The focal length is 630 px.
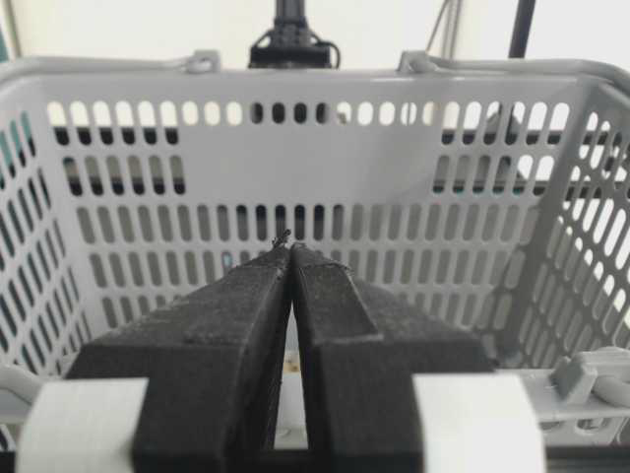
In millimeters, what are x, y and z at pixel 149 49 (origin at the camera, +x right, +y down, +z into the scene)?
(-280, -332, 1135)

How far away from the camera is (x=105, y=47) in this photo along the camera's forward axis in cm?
113.6

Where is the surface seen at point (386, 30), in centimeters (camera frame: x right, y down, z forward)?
(14.9, -36.4, 112.6)

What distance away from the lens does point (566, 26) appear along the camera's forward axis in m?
1.227

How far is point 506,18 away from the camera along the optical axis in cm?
119.0

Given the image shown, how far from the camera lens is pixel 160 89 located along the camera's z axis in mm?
389

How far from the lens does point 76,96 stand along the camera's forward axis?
391mm

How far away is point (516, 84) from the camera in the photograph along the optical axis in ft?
1.315

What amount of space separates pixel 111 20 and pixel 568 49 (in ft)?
2.902

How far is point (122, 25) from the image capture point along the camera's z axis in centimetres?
111.4

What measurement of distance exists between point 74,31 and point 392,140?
884 mm

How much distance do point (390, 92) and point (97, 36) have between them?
88.2 centimetres

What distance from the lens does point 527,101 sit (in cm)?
41.3

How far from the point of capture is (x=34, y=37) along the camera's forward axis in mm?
1127

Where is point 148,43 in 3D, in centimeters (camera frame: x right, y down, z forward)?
(-28.0, -34.1, 113.0)
